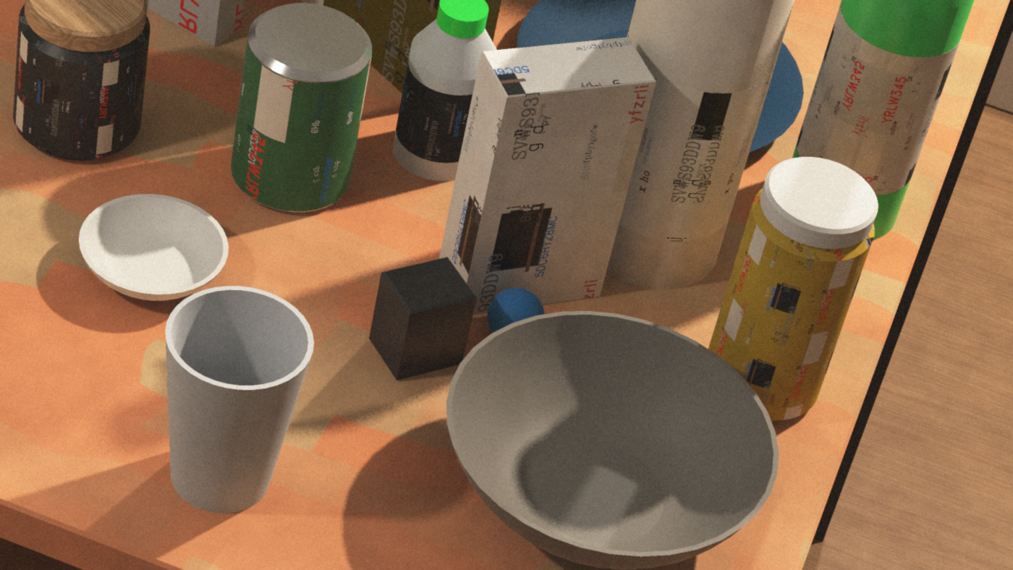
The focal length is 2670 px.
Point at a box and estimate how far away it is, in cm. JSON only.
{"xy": [546, 168], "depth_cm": 152.1}
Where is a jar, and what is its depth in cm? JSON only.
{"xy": [795, 281], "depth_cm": 148.0}
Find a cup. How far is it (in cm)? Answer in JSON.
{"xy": [223, 417], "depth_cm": 137.5}
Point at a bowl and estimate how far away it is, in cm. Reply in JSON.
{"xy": [153, 246], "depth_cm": 157.6}
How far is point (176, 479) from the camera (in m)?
1.436
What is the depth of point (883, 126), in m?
1.631
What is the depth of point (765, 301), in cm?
149.8
